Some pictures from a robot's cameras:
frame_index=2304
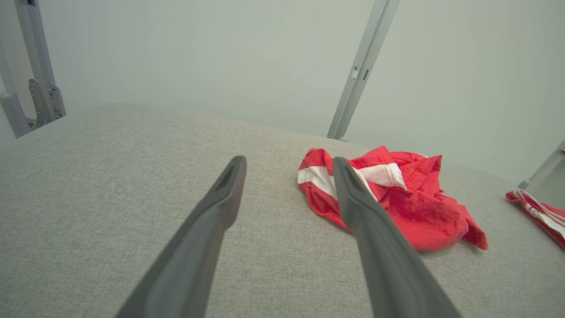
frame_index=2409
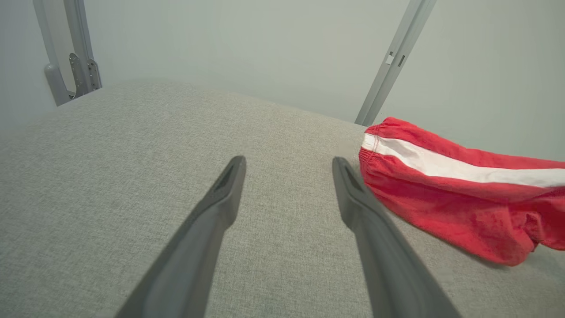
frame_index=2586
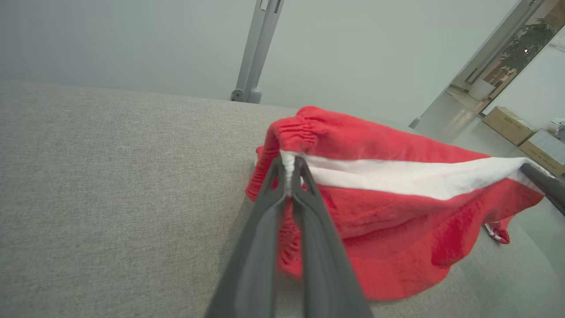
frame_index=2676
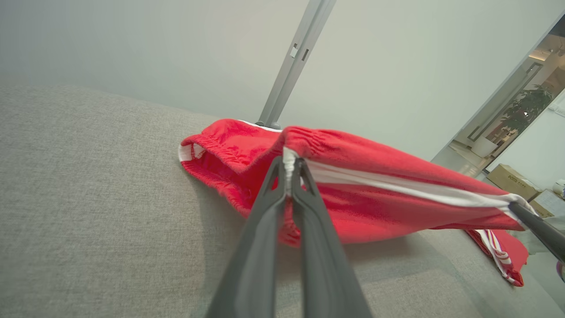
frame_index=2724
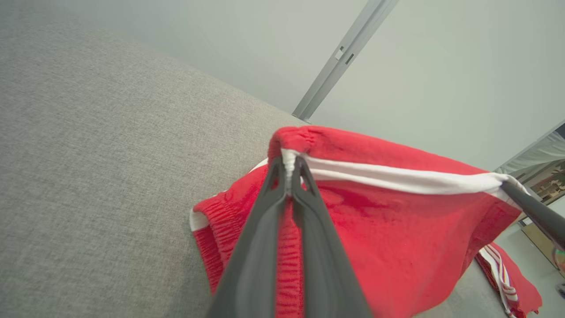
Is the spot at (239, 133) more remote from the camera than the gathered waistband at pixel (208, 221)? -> Yes.
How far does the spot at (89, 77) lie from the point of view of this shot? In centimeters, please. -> The distance between the lens and the spot at (89, 77) is 21.0 centimeters.
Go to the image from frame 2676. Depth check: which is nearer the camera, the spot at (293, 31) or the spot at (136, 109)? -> The nearer to the camera, of the spot at (293, 31) and the spot at (136, 109), is the spot at (136, 109).
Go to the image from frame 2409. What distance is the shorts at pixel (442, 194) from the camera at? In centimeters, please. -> The shorts at pixel (442, 194) lies at roughly 23.5 centimeters from the camera.
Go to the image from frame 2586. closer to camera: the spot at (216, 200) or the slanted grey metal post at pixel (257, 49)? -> Comparing the spot at (216, 200) with the slanted grey metal post at pixel (257, 49), the nearer to the camera is the spot at (216, 200).
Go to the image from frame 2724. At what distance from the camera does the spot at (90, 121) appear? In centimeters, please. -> The depth of the spot at (90, 121) is 17.5 centimeters.
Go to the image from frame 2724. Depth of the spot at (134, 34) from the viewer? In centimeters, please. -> The distance from the camera to the spot at (134, 34) is 57.1 centimeters.
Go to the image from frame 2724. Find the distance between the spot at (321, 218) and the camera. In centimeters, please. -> Along the camera's viewing axis, the spot at (321, 218) is 7.1 centimeters out.
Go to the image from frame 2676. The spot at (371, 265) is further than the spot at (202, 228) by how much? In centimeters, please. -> The depth of the spot at (371, 265) exceeds that of the spot at (202, 228) by 4.7 centimeters.
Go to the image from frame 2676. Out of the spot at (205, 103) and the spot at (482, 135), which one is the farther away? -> Ranking the spot at (205, 103) and the spot at (482, 135) by depth, the farther comes out as the spot at (482, 135).
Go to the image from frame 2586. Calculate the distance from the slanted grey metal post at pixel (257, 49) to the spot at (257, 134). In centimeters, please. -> The real-world distance between the slanted grey metal post at pixel (257, 49) and the spot at (257, 134) is approximately 41.3 centimeters.
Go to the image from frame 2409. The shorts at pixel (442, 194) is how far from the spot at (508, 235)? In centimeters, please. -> A straight line from the spot at (508, 235) to the shorts at pixel (442, 194) would be 7.5 centimeters long.
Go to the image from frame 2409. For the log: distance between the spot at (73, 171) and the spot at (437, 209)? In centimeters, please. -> The Euclidean distance from the spot at (73, 171) to the spot at (437, 209) measures 39.0 centimeters.
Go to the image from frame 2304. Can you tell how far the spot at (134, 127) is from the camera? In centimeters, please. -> The estimated depth of the spot at (134, 127) from the camera is 35.2 centimeters.
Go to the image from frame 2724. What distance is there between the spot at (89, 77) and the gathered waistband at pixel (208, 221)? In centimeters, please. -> The 3D distance between the spot at (89, 77) and the gathered waistband at pixel (208, 221) comes to 19.6 centimeters.
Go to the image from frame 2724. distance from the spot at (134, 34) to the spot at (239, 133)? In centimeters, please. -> Between the spot at (134, 34) and the spot at (239, 133), the distance is 54.5 centimeters.
